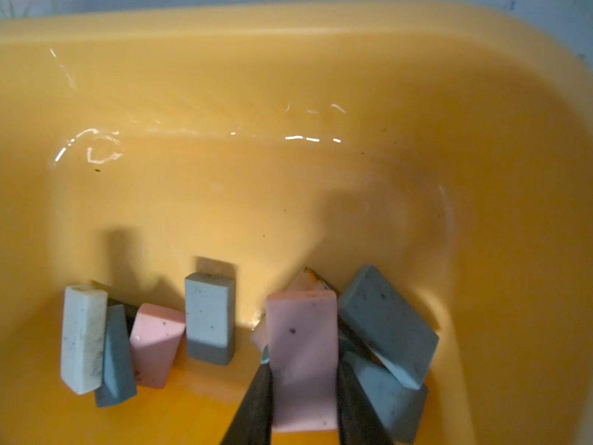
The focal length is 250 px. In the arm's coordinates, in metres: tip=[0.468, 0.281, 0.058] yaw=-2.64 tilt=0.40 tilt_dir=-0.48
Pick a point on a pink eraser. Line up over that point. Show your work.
Pink eraser: pixel (303, 327)
Spot straight below the gripper: (299, 372)
Error right in the picture ≈ 0.003 m
Error up in the picture ≈ 0.020 m
Picture right, in the arm's axes = (cos(yaw), sin(yaw)) = (cos(-2.64), sin(-2.64)) = (-0.877, -0.481)
Picture up, in the arm's axes = (-sin(yaw), cos(yaw)) = (0.481, -0.877)
Move = error right · picture right + error up · picture up = 0.003 · (-0.877, -0.481) + 0.020 · (0.481, -0.877) = (0.007, -0.019) m
Goal = tip + move = (0.468, 0.281) + (0.007, -0.019) = (0.475, 0.262) m
Distance to move = √(0.007² + (-0.019)²) = 0.02025 m
Lined up to begin with (within 0.02 m)? 0.02025 ≥ 0.02, so no
